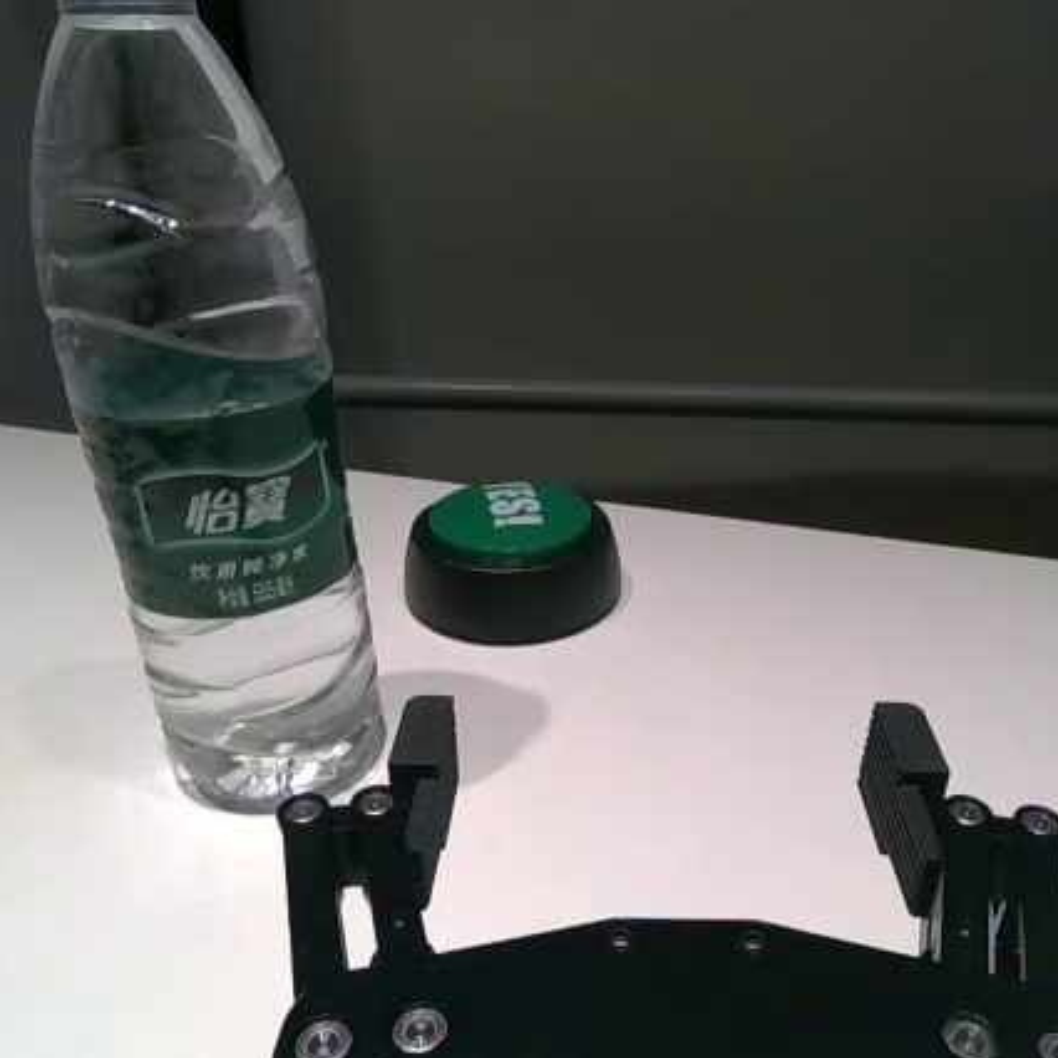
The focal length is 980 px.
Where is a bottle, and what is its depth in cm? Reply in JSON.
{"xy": [180, 286], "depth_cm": 20.5}
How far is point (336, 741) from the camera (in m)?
0.276
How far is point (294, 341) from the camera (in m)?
0.224
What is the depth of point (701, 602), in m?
0.380
